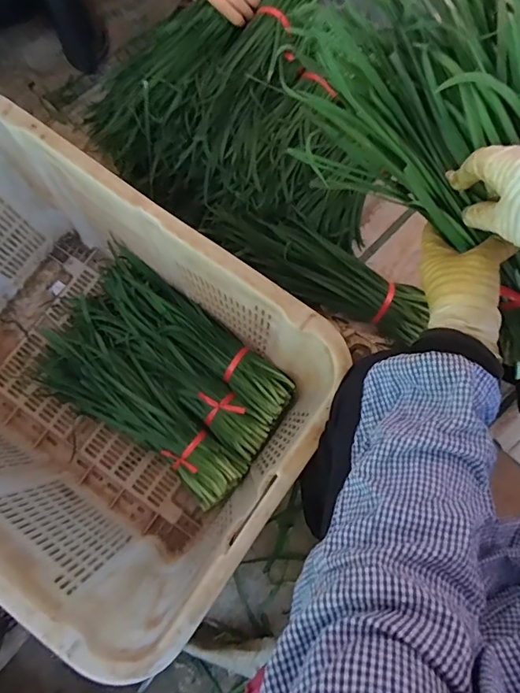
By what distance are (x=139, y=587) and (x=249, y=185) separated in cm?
63.7

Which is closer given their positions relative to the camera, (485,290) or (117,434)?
(485,290)

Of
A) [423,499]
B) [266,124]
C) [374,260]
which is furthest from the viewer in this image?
[374,260]

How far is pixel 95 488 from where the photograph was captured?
814 millimetres

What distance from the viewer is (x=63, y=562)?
1.935ft

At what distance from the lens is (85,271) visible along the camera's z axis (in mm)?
876

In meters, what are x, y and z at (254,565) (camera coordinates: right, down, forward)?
(-0.010, 0.381, 0.808)

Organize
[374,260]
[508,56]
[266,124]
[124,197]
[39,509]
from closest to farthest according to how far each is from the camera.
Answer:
[508,56]
[124,197]
[39,509]
[266,124]
[374,260]

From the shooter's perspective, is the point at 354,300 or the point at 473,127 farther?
the point at 354,300

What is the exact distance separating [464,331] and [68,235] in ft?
2.462

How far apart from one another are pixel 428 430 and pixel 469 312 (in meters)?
0.108

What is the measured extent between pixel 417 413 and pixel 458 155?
9.11 inches

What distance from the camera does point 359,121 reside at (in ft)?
1.340

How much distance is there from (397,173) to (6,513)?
23.80 inches

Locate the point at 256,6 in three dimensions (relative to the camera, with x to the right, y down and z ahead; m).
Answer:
(-0.006, -0.571, 0.781)

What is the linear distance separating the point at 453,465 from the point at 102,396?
0.580 meters

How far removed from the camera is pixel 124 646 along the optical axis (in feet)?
1.682

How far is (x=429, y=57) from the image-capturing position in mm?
385

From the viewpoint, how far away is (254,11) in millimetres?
783

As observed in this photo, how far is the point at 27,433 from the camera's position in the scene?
831mm

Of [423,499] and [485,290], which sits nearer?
[423,499]

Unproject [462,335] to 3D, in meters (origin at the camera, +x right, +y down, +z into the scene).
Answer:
(0.164, -0.009, 0.378)

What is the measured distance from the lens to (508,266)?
0.425m
